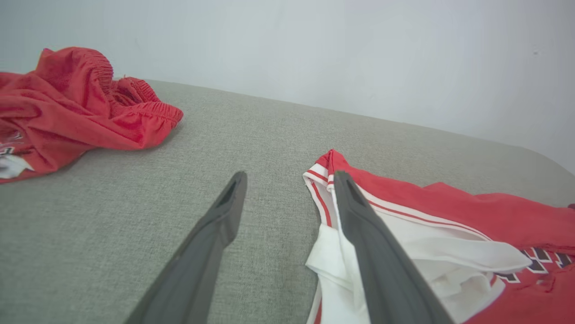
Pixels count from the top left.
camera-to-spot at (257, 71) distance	53.5 centimeters
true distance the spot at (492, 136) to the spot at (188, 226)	87.2 centimeters
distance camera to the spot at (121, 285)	13.5 centimeters
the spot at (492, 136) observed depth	65.0 centimeters
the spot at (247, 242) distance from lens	17.0 centimeters
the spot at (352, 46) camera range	50.8 centimeters
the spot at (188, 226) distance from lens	17.1 centimeters
